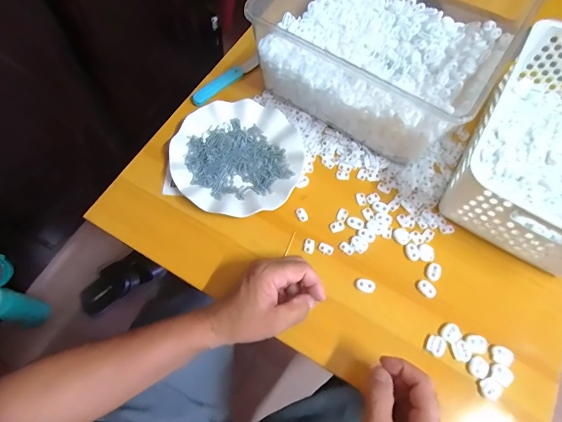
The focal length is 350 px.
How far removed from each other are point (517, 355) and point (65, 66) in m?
0.81

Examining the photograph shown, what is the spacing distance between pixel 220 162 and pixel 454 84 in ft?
1.17

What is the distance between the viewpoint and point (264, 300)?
362mm

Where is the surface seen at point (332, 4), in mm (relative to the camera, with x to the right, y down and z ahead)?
(82, -332, 575)

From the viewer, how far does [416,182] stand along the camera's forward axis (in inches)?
20.13

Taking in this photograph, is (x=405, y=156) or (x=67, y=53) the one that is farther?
(x=67, y=53)

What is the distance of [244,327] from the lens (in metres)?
0.36

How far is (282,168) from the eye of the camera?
0.49 metres

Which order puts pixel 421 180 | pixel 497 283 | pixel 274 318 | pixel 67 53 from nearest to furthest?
1. pixel 274 318
2. pixel 497 283
3. pixel 421 180
4. pixel 67 53

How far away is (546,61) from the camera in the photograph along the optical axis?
542 mm

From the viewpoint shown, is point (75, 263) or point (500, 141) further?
point (75, 263)

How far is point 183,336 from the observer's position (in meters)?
0.36

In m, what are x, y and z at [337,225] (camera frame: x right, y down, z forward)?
(0.075, 0.020, 0.479)

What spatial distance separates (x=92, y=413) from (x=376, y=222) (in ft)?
1.29

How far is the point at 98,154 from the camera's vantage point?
81.6 centimetres

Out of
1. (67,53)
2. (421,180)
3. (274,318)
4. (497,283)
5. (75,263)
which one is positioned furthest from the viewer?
(75,263)

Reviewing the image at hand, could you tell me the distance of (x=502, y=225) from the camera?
0.43 meters

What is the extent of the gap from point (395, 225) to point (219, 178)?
0.25 metres

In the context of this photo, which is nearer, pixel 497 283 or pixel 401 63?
pixel 497 283

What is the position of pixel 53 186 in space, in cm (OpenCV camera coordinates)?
(-51.7, -5.4, 76.6)

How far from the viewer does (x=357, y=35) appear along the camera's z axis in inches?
22.34

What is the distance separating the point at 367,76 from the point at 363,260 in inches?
9.98

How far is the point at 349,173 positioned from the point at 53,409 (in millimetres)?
438
